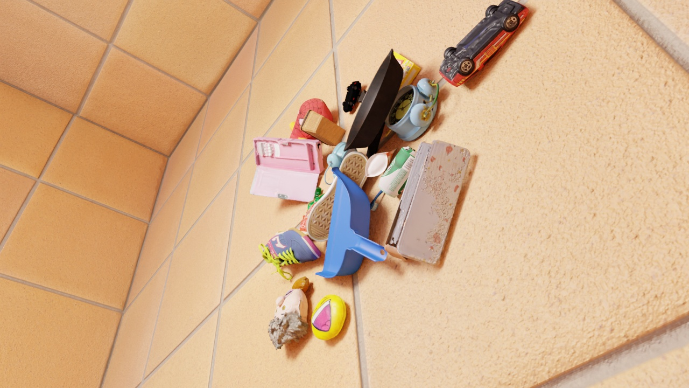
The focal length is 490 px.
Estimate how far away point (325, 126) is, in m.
1.316
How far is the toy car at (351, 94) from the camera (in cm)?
136.2
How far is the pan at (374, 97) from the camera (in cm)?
116.9
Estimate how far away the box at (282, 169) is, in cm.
140.3
